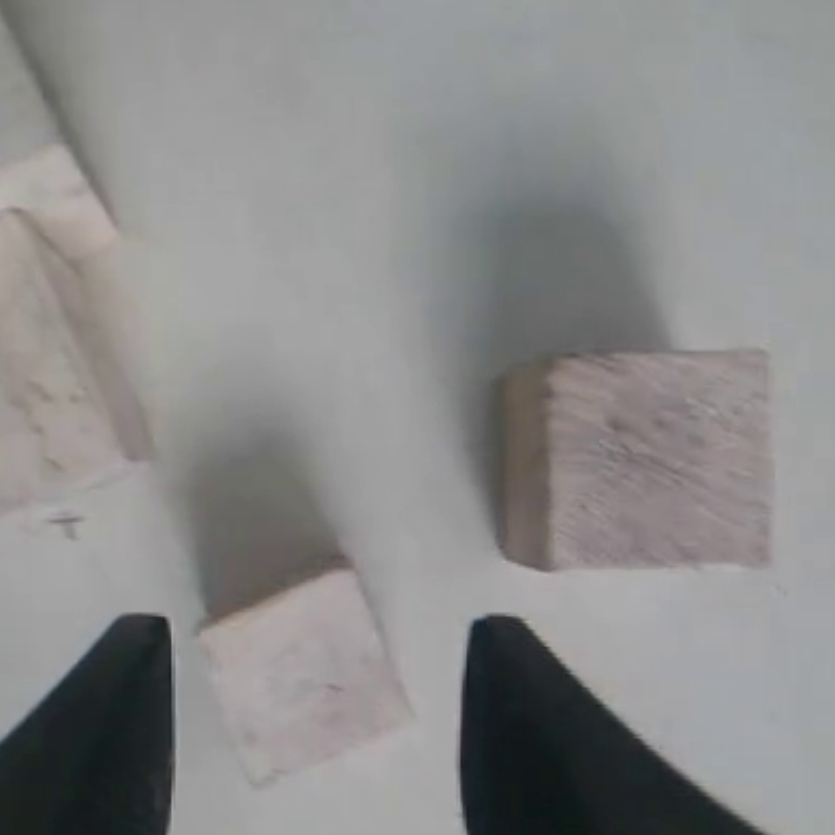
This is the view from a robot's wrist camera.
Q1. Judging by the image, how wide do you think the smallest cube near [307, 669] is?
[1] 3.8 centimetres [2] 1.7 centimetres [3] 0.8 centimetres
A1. 1

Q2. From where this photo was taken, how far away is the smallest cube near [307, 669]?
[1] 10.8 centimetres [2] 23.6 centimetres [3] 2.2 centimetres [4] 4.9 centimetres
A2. 2

